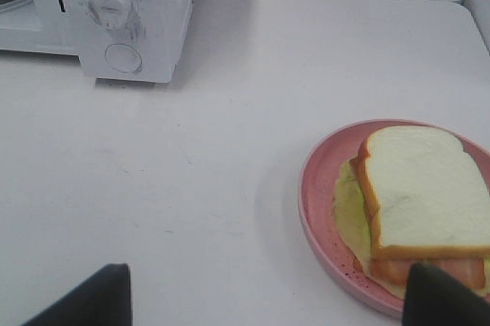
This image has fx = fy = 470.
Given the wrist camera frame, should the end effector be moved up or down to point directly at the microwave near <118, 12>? up
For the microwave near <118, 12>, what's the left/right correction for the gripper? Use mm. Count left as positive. +129
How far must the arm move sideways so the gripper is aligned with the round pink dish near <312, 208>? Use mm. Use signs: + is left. -44
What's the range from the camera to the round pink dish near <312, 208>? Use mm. 427
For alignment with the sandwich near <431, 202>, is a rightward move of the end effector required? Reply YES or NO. YES
